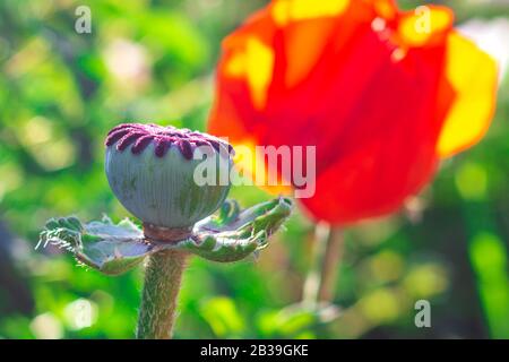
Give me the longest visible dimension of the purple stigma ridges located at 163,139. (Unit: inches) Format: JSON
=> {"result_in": 1.0}
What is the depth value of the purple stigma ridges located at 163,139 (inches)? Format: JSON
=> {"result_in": 11.7}
